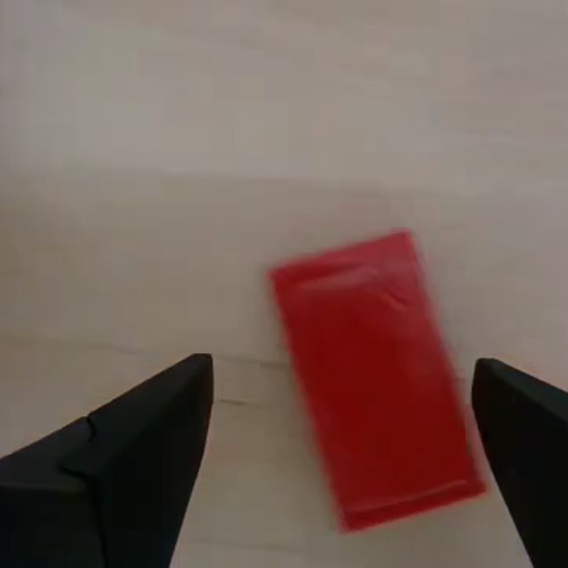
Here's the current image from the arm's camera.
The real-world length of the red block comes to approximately 7cm.
